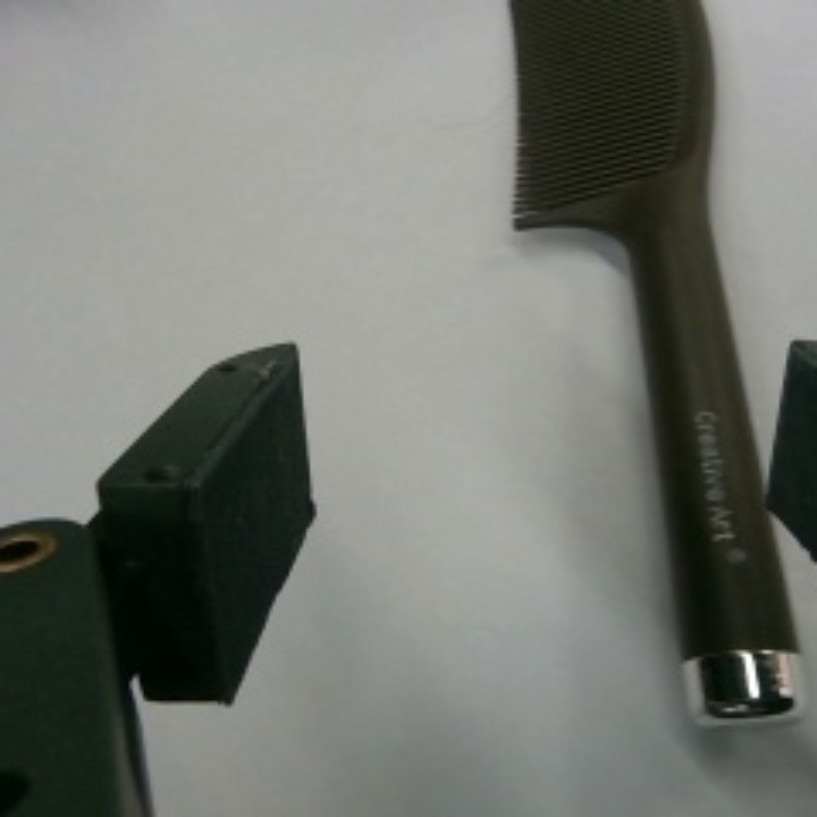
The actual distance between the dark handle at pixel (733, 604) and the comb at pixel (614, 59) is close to 5.7 inches.
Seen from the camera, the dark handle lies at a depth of 4.7 inches.
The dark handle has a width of 0.6 inches.
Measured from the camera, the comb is 7.7 inches away.
